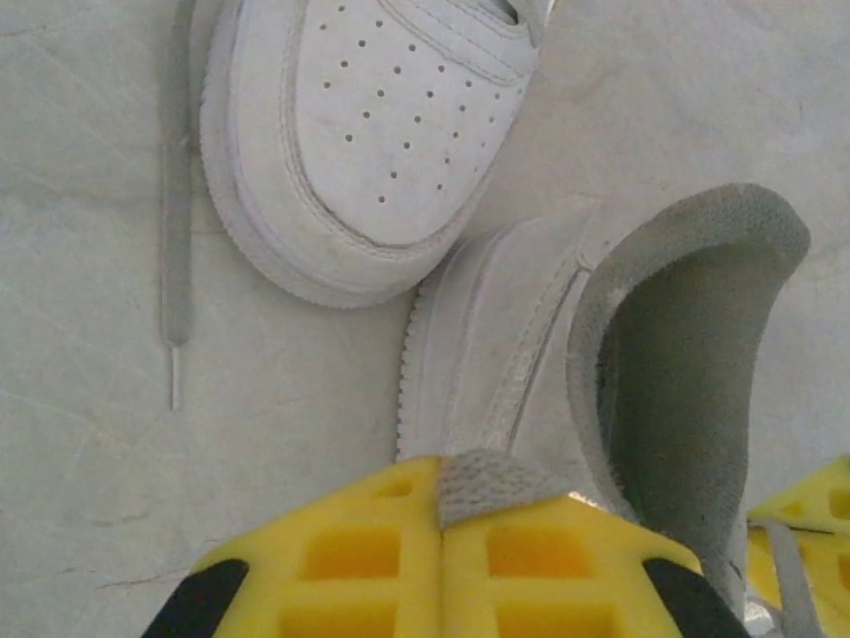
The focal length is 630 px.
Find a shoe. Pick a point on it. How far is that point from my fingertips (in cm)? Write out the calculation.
Where the fingertips would meet: pixel (444, 493), depth ≈ 9.3 cm
Shoe: pixel (582, 344), depth ≈ 15.0 cm
Ahead = object depth − fingertip depth = 15.0 − 9.3 = 5.7 cm
Right of the fingertips ≈ 3.3 cm
Down from the fingertips ≈ -1.4 cm
Straight-line distance = √(ahead² + right² + down²) = √(5.7² + 3.3² + (-1.4)²) = 6.7 cm
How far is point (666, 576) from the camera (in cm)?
6.1
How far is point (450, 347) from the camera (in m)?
0.19
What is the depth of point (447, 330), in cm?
19.8
